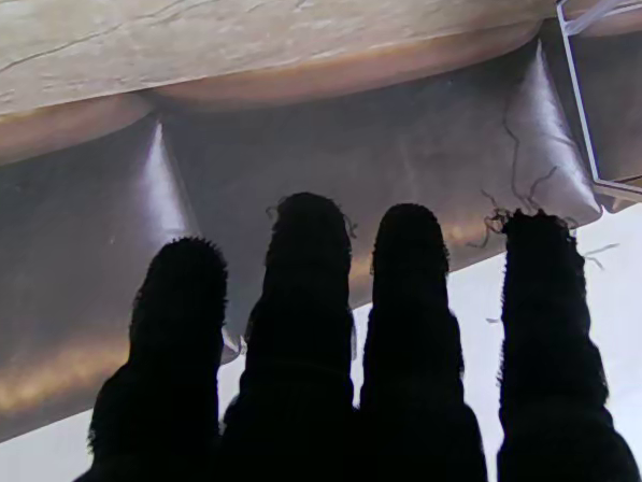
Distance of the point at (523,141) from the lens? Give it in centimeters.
58.3 cm
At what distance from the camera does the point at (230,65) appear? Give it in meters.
0.470 m
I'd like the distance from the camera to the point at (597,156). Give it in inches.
24.2 in
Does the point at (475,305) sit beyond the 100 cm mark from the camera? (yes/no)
No
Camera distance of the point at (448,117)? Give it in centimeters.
55.8 cm
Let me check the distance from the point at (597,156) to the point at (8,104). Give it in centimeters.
55.6 cm
